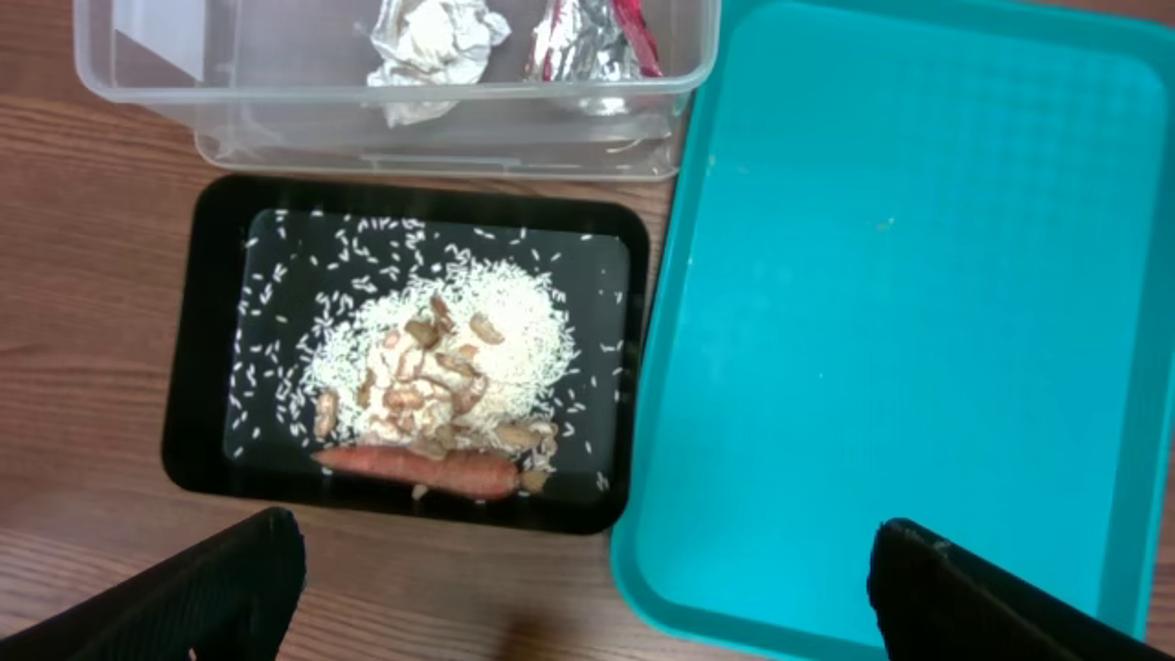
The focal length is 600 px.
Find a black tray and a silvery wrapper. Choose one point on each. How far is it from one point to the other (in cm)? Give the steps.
Black tray: pixel (270, 470), depth ≈ 37.2 cm
Silvery wrapper: pixel (434, 35), depth ≈ 34.8 cm
Offset in the image plane ≈ 28.3 cm
Depth offset = 37.2 - 34.8 = 2.4 cm
Distance = sqrt(offset in the image plane^2 + depth offset^2) = sqrt(28.3^2 + 2.4^2) = 28.4 cm
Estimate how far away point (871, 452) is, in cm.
35.8
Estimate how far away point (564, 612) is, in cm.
36.2
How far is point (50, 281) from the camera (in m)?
0.39
